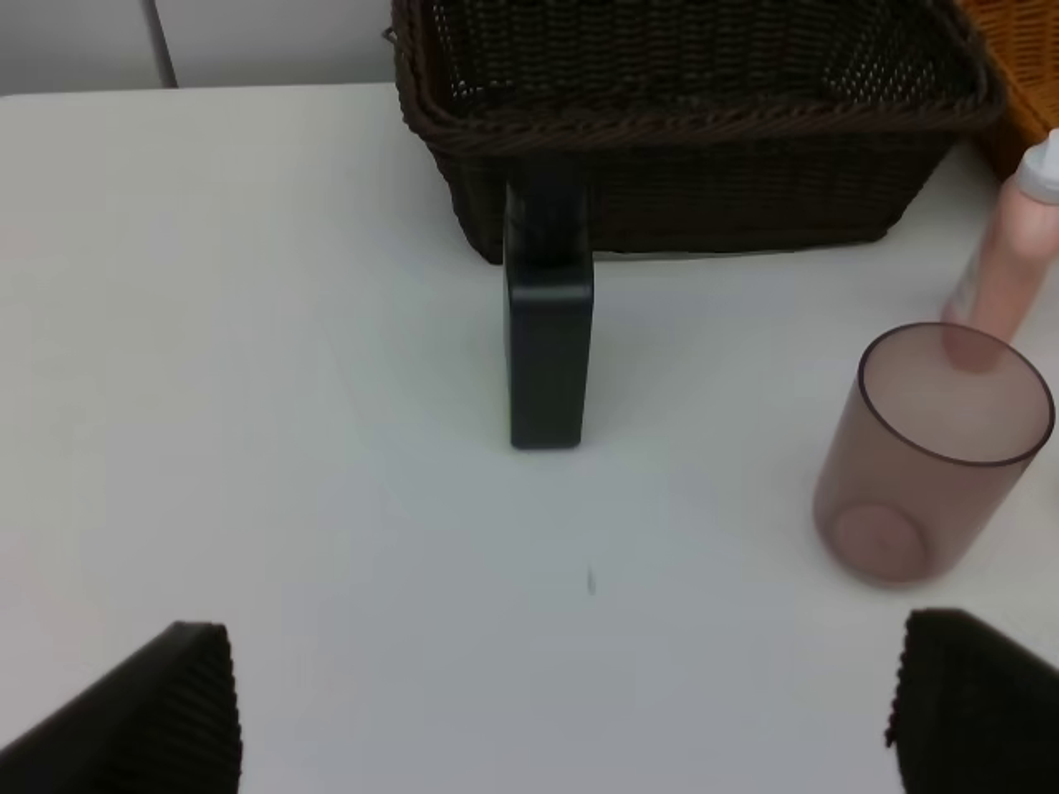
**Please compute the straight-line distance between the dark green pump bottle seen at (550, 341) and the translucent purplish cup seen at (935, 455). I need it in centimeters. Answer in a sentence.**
A string stretched from the dark green pump bottle seen at (550, 341) to the translucent purplish cup seen at (935, 455) would measure 14.9 cm.

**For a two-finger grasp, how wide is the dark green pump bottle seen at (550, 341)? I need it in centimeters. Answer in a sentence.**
A gripper closing on the dark green pump bottle seen at (550, 341) needs an opening of about 3.4 cm.

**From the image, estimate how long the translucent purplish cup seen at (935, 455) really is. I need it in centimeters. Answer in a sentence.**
The estimated length of the translucent purplish cup seen at (935, 455) is 11.0 cm.

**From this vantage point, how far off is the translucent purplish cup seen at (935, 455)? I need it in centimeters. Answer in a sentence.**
The distance from the camera to the translucent purplish cup seen at (935, 455) is 35.1 cm.

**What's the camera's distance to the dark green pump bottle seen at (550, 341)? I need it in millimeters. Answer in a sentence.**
From the viewpoint of this photo, the dark green pump bottle seen at (550, 341) is 403 mm away.

